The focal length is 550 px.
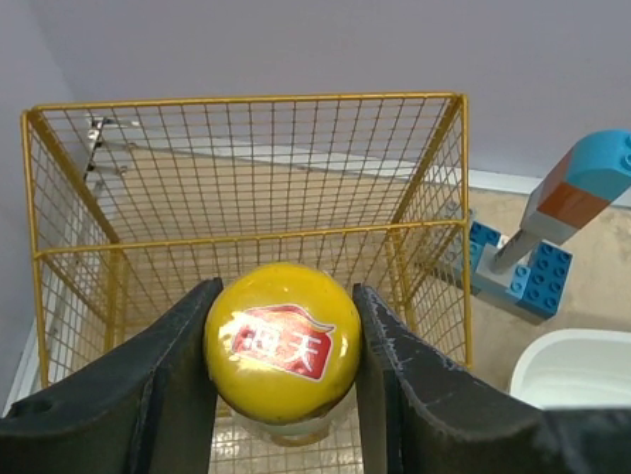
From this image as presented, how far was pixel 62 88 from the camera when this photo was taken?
0.539m

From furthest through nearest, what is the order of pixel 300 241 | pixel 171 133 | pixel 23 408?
pixel 171 133 → pixel 300 241 → pixel 23 408

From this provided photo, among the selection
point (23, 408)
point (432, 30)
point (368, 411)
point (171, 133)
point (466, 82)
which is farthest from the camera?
point (171, 133)

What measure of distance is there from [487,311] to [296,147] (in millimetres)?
252

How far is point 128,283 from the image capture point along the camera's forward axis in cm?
51.1

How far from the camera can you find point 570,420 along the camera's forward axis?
34 millimetres

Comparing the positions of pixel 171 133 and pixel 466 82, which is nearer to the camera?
pixel 466 82

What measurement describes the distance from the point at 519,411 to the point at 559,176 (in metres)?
0.310

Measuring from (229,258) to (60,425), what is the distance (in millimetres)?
469

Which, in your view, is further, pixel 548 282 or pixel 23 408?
pixel 548 282

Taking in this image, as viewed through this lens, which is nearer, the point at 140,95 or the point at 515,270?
the point at 515,270

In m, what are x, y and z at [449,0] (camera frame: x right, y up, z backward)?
(0.102, 0.180, -0.407)

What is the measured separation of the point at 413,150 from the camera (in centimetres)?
58.2

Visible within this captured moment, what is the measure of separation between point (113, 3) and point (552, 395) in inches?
19.93

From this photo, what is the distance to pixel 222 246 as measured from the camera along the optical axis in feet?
1.745

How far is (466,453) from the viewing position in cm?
4.4

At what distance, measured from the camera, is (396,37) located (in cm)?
44.6

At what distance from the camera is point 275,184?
1.846 ft

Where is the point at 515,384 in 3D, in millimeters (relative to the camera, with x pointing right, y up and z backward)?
(150, -110, -418)

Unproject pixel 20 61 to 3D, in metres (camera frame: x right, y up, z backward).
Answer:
(-0.251, 0.149, -0.457)

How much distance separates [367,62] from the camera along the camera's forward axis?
0.476 meters

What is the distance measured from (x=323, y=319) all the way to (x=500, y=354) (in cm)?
43.9

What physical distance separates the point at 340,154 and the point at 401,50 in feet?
0.503
